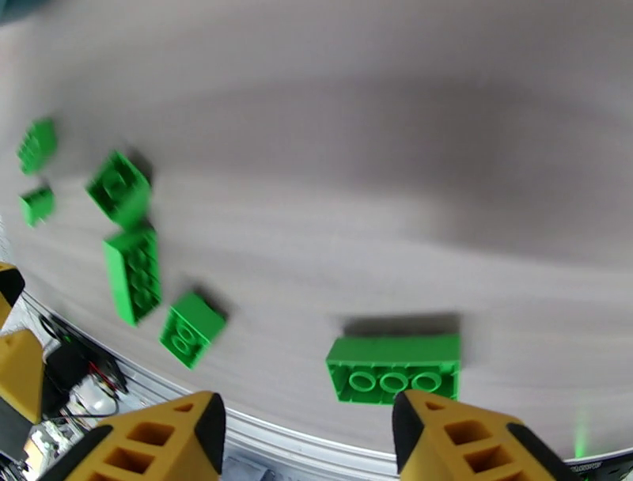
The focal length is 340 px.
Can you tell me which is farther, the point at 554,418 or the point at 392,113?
the point at 554,418

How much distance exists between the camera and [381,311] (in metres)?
0.156

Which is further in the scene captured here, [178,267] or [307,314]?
[178,267]

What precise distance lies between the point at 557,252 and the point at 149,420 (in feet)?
0.511

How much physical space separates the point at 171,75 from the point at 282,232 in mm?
101

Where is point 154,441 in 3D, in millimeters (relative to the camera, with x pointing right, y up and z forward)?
(-43, -53, 69)

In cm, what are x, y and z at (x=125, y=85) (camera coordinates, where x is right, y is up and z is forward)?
(-11.2, 9.3, 15.5)

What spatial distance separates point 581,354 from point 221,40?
0.237 meters

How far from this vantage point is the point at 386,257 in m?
0.143

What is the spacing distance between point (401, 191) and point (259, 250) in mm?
77

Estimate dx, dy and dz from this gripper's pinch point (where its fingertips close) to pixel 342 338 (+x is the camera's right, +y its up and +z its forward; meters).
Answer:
(0.011, 0.001, 0.074)

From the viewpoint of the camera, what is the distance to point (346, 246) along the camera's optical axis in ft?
0.485

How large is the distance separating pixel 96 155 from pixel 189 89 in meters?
0.103

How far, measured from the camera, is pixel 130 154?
0.574 ft

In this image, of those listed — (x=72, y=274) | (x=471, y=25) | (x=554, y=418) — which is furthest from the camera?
(x=72, y=274)

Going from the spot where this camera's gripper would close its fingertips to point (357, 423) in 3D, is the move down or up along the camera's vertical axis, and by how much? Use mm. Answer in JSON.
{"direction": "down", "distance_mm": 73}

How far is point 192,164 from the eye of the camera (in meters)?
0.161

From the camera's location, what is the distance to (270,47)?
121 mm

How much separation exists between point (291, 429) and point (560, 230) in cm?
23.2

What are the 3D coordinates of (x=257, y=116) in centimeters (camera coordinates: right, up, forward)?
(-2.5, 5.5, 13.7)

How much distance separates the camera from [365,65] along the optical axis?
112 mm

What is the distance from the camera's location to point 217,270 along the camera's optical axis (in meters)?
0.185

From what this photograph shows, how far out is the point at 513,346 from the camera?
13.7 centimetres

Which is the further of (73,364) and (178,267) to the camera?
(73,364)

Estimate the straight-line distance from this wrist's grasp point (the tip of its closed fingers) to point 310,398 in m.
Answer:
0.128

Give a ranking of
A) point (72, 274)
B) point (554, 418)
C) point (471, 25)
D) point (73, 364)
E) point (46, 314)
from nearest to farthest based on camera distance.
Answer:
1. point (471, 25)
2. point (554, 418)
3. point (72, 274)
4. point (73, 364)
5. point (46, 314)

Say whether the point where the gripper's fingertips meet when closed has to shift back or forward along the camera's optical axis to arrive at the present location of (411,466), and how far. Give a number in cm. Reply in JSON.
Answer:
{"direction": "back", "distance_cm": 2.0}
